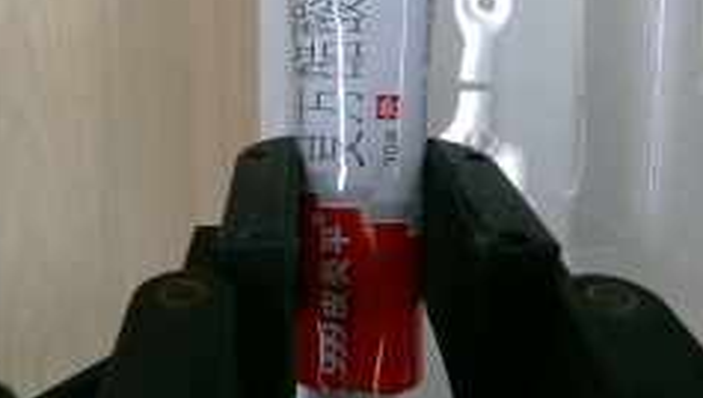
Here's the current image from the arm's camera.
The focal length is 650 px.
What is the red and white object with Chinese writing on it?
A tube.
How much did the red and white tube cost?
Can't tell from the photo.
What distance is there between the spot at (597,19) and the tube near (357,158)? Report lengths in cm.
Around 21.5 cm
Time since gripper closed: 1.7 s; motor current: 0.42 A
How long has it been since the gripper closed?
It has been 1.7 s since the gripper closed.
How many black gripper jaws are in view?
Two.
